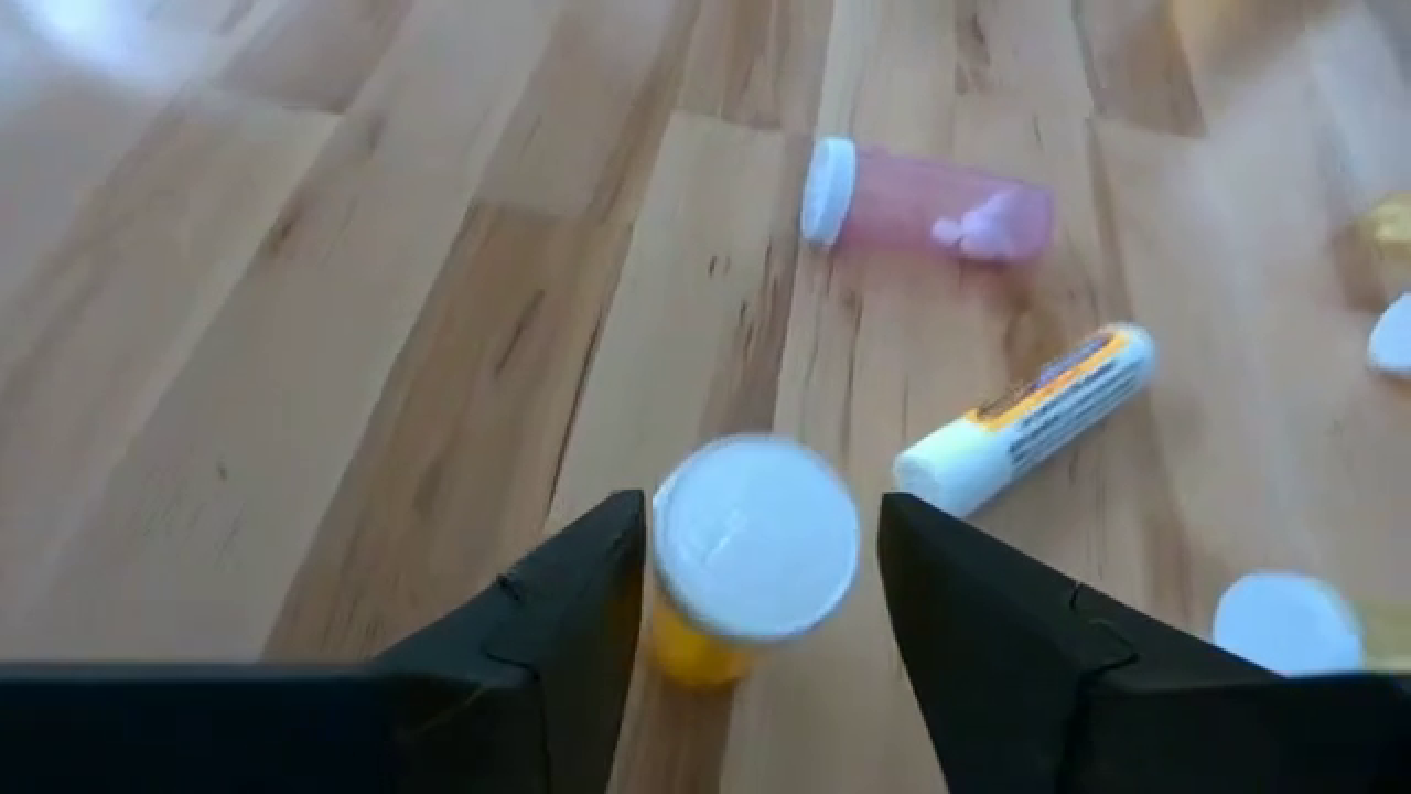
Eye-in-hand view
With only the camera's flash as light, would the white cap located at (757, 541) receive more flash light than the pink bottle located at (889, 201)?
=> yes
Suppose the lens faces north horizontally: is the white tube-shaped bottle located at (962, 464) more to the east or west of the image centre?
=> east
Does the white cap located at (757, 541) fail to be farther from the camera than the white tube-shaped bottle located at (962, 464)?
=> yes
Scanning this photo from bottom to top, which do you reach first, the white cap located at (757, 541) or the pink bottle located at (889, 201)?
=> the white cap
